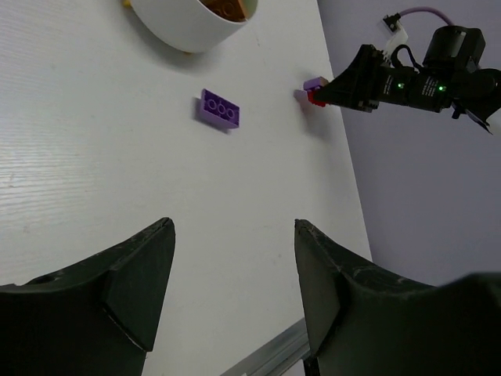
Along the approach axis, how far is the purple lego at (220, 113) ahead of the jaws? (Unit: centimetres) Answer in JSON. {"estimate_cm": 25.1}
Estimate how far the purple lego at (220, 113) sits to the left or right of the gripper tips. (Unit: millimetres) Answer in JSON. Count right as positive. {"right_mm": -28}
